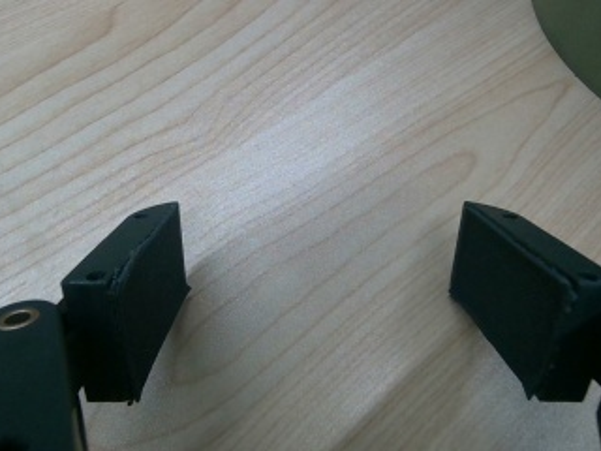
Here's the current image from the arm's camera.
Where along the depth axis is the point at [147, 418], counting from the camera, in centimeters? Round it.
9 centimeters from the camera.
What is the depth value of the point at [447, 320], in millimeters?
I'd estimate 102 millimeters.
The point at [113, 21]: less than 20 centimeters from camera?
Yep.
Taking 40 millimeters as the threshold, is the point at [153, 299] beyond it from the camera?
Yep.
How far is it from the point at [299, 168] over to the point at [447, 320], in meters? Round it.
Close to 0.06 meters.
